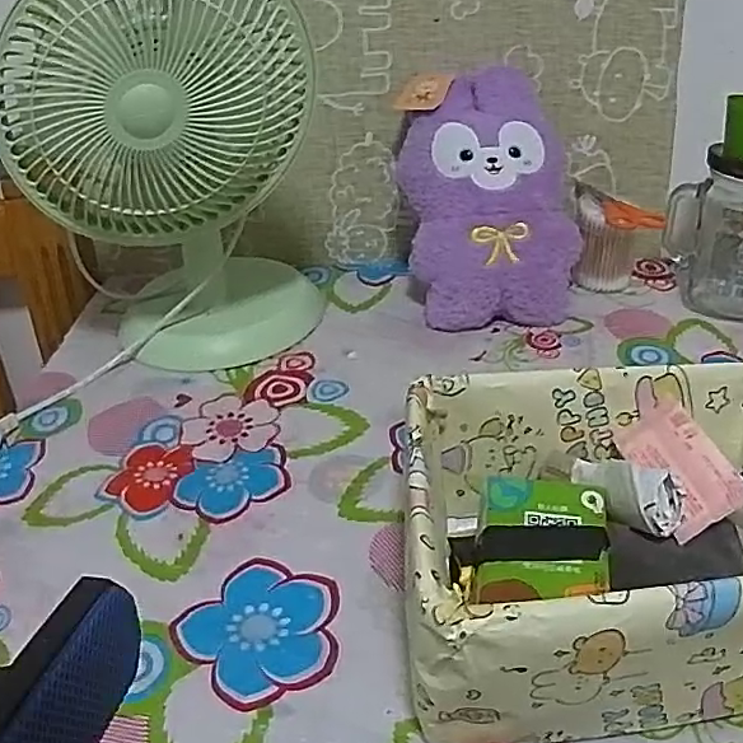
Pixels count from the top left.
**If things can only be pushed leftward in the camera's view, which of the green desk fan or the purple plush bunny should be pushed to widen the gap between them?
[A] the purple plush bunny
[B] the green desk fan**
[B] the green desk fan

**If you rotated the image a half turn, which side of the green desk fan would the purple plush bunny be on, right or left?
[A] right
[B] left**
[B] left

